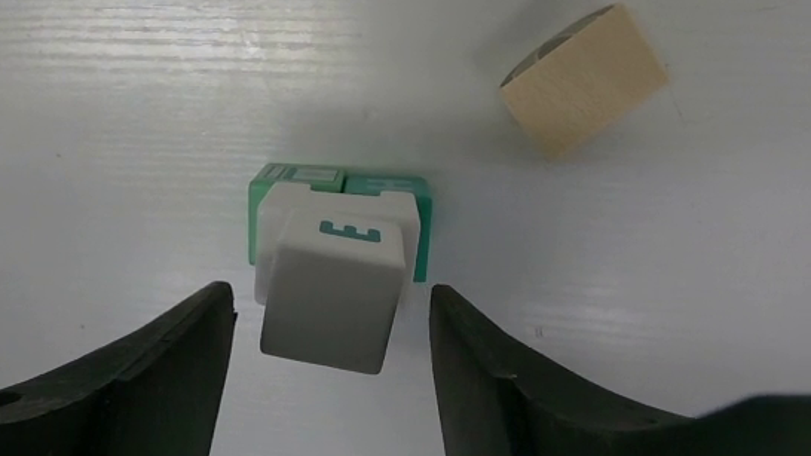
Carrying the white block near (340, 269) to the pale tan rounded block near (597, 69) means a horizontal move to the right in the frame.
Toward the teal-green block near (389, 184), the white block near (340, 269) needs a camera-frame move of 2 centimetres right, 2 centimetres up and 7 centimetres forward.
Vertical direction of the pale tan rounded block near (597, 69) from the white block near (340, 269) in the frame: up
